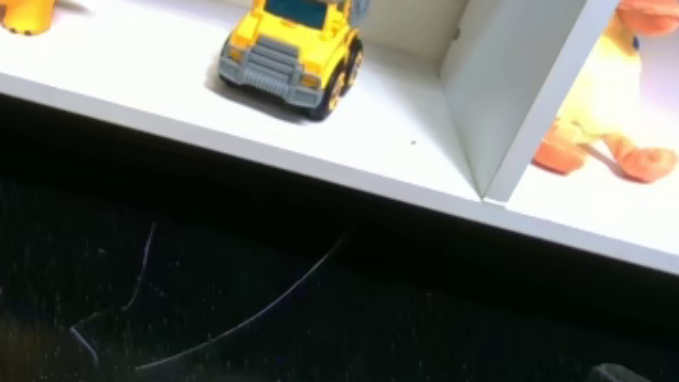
Quick sanity check: pixel (431, 147) more than 14 cm out from the camera? (yes/no) -> Yes
Work out how far pixel (429, 59) is from the camera's viewpoint. (in cm) A rough figure will do. -> About 48 cm
Pixel (300, 95) is how far from the camera, in cm? A rough figure will do. -> About 31 cm
